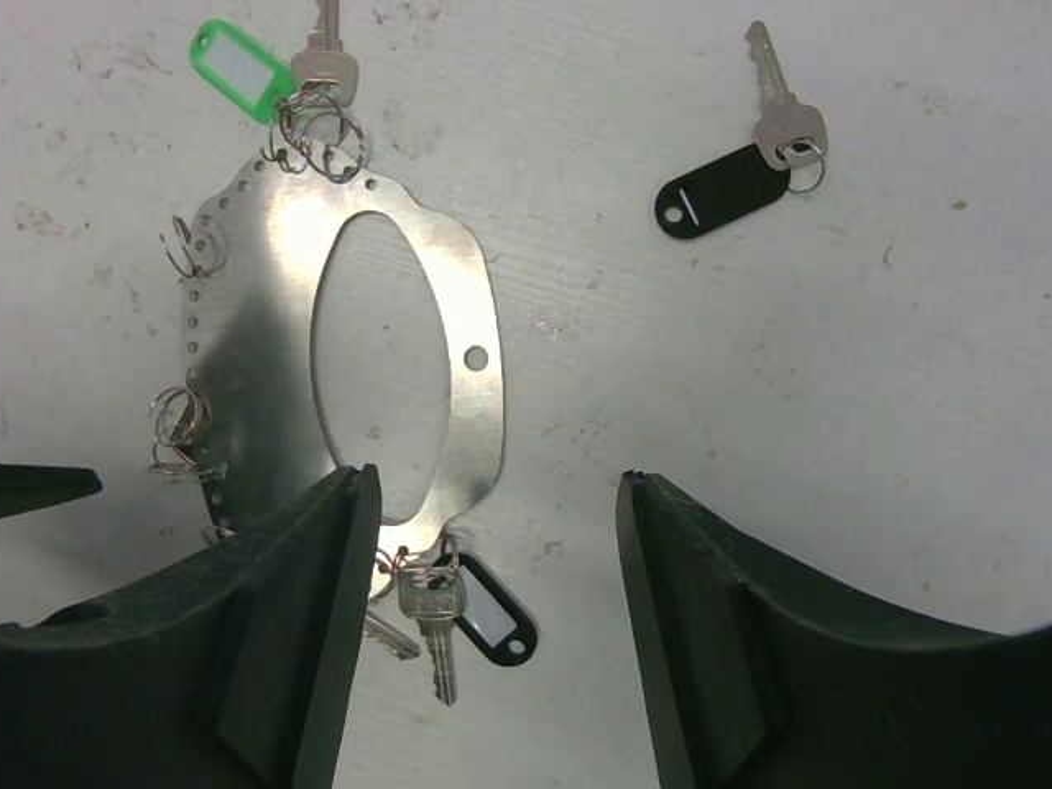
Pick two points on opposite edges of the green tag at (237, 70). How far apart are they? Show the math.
Actual size ≈ 2.2 cm
Opposite edges: (221, 90), (259, 45)
Size in pixels = sqrt((259 - 221)^2 + (90 - 45)^2) = 59 px
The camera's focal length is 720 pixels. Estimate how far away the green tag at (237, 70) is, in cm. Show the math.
Distance from the camera = focal length * actual size / size in pixels = 720 * 2.2 / 59 = 26.8 cm
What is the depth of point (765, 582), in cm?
8.5
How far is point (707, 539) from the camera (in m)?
0.100
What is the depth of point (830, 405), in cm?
24.8
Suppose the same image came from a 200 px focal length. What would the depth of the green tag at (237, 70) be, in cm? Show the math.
Distance from the camera = focal length * actual size / size in pixels = 200 * 2.2 / 59 = 7.5 cm
